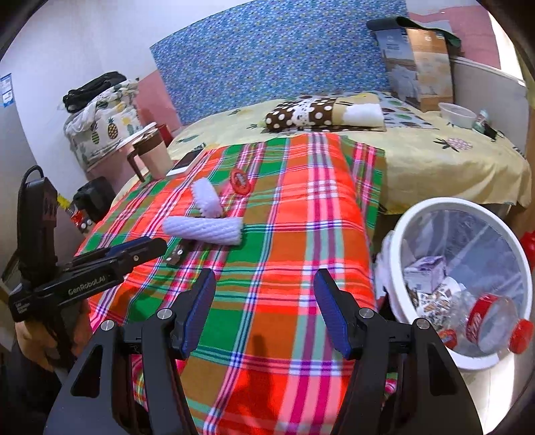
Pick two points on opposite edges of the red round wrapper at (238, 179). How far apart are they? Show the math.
Real span ~ 4.8 cm
Edge pixels: (233, 169), (246, 195)
Span in the image = sqrt((246 - 233)**2 + (195 - 169)**2) = 29 px
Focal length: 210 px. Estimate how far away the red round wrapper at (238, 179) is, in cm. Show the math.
Depth = focal length * real span / span in the image = 210 * 4.8 / 29 = 34.8 cm
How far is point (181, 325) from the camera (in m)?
0.07
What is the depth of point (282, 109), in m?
0.75
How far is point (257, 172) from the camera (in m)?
0.38
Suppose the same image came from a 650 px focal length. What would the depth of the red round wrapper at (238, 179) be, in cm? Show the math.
Depth = focal length * real span / span in the image = 650 * 4.8 / 29 = 107.6 cm
